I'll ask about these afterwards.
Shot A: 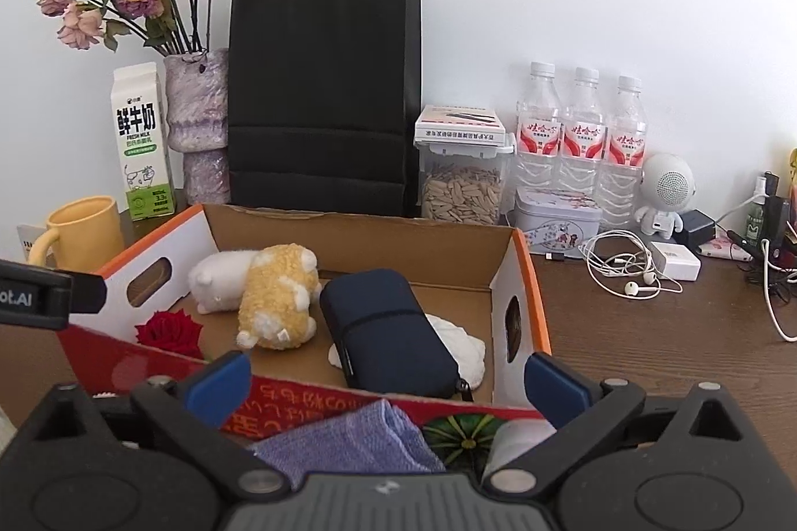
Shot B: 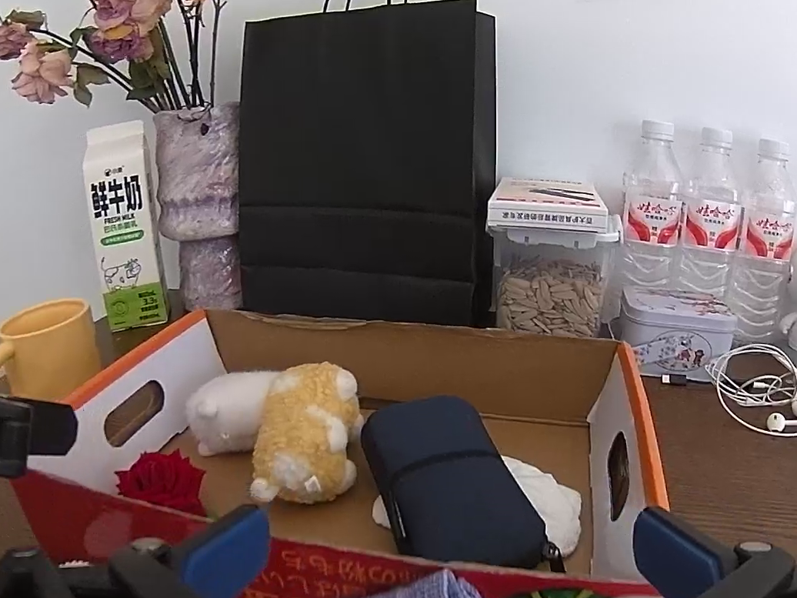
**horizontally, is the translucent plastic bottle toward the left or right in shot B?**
Right.

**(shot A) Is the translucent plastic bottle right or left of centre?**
Right.

